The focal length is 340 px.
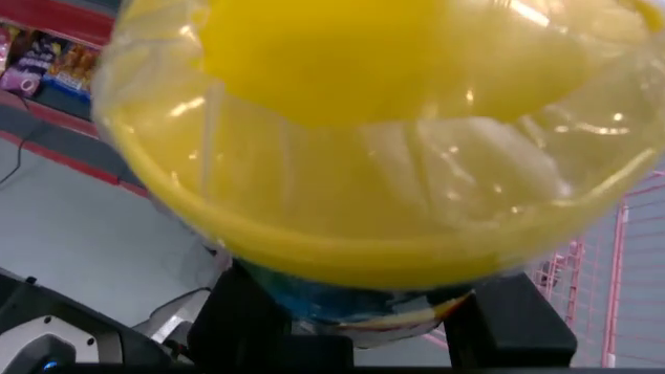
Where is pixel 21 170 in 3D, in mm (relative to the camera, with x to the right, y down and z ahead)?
(-1231, -67, 1359)

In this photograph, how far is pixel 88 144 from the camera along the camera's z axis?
1.260 meters

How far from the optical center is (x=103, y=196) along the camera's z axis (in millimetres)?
1281

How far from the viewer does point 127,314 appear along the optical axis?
1.147 metres

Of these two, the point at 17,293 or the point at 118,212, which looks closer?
the point at 17,293

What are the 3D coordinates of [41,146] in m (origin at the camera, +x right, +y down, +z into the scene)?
(-1.091, -0.154, 1.285)

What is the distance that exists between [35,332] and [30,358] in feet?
0.091

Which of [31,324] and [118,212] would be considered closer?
[31,324]

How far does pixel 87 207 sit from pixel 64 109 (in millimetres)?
594

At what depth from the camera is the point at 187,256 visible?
117.4cm

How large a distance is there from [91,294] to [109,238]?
0.197 meters

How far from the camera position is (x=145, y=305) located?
3.764 feet

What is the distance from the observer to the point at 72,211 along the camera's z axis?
128.2cm

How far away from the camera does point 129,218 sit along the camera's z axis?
4.070 ft

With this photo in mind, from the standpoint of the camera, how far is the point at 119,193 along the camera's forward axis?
1275 mm

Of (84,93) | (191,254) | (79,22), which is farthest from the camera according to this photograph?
(191,254)

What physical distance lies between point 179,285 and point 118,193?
1.441 ft
